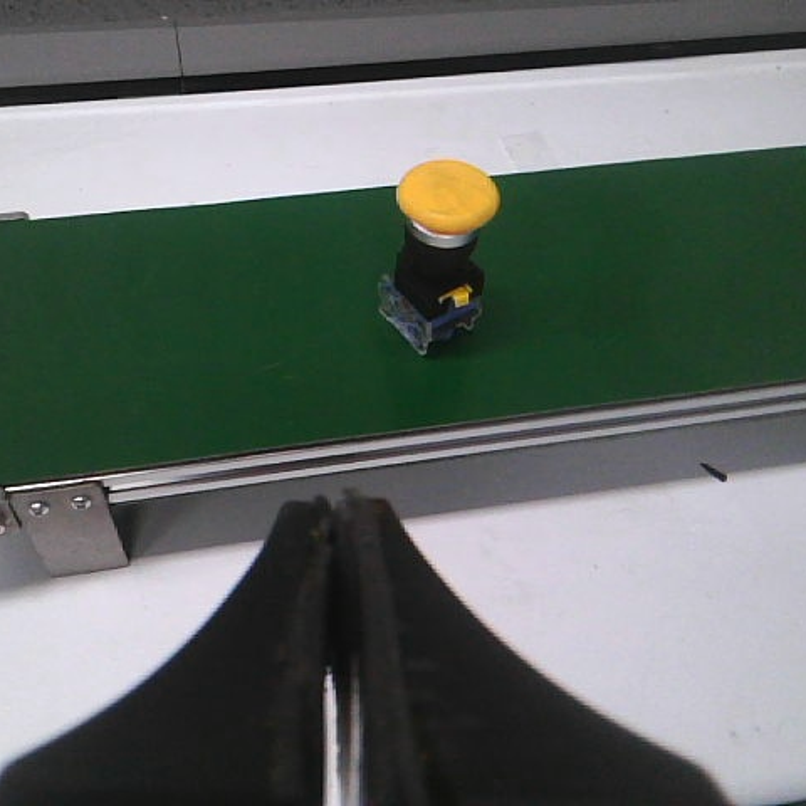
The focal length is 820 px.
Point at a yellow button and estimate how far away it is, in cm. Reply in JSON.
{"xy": [450, 197], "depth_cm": 29.6}
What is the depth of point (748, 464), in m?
0.403
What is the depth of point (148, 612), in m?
0.351
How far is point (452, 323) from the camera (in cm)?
33.8
